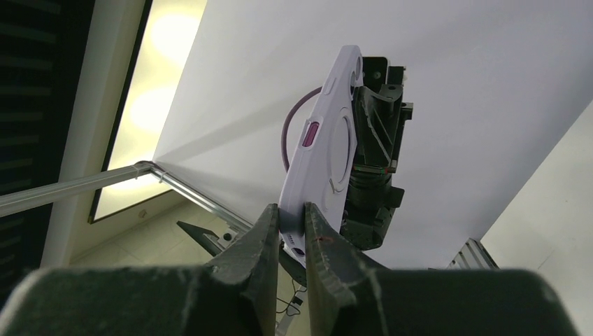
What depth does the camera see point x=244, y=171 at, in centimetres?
89.0 centimetres
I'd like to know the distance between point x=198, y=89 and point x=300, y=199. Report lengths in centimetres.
82.8 centimetres
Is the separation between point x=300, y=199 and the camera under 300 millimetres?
yes
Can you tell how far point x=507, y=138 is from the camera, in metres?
0.679 metres
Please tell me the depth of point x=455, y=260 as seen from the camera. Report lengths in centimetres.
76.2 centimetres
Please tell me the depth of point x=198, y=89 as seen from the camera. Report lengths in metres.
0.878 metres
